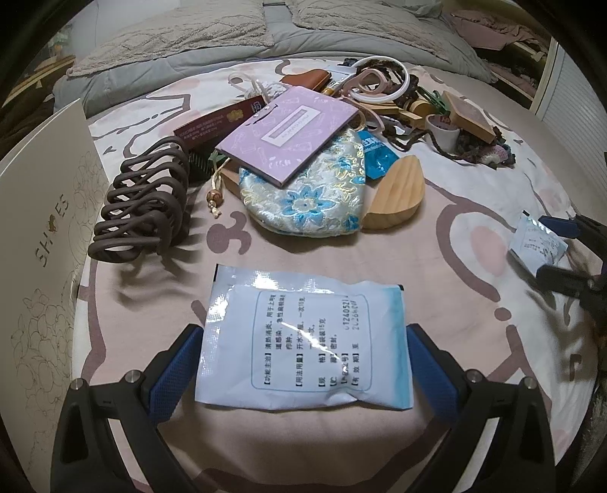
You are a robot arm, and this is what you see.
[request] I'd like the distance from the camera to the blue floral brocade pouch at pixel (307, 197). [mm]
[reply] 131
[request] Estimate how far from the lens the flat white-and-blue printed foil sachet at pixel (303, 341) is. [mm]
[reply] 90
[request] Of the two, the spot at (159, 315) and the lilac rectangular card booklet at pixel (288, 132), which is closest to the camera?
[reply] spot at (159, 315)
[request] What's the camera depth reading for the spot at (230, 307), in mm?
[reply] 101
